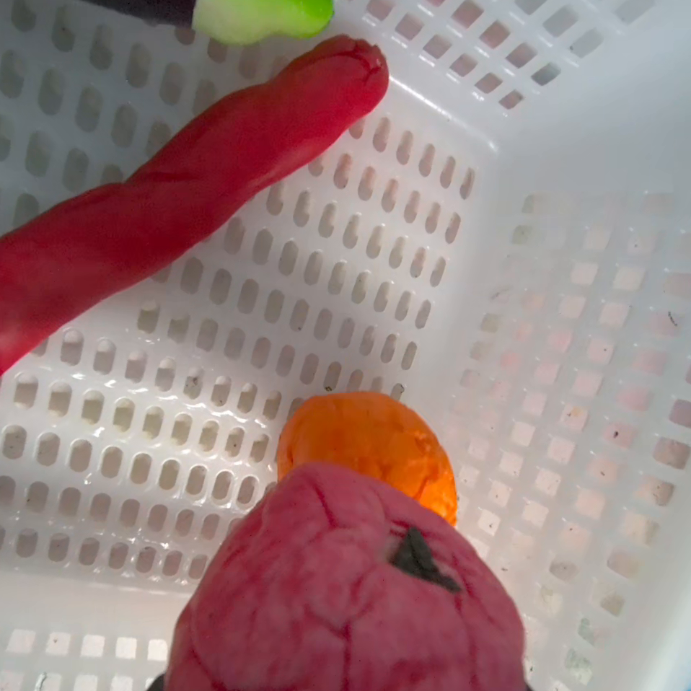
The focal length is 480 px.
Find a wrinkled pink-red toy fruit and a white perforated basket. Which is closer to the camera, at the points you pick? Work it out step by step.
Wrinkled pink-red toy fruit: pixel (348, 689), depth: about 6.3 cm
White perforated basket: pixel (578, 254), depth: about 15.4 cm
Compare the depths: 6.3 < 15.4
Closer: wrinkled pink-red toy fruit
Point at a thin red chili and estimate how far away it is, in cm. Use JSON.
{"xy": [107, 239], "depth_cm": 13.3}
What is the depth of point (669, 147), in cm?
13.5
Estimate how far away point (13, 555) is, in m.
0.166
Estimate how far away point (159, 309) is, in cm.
16.2
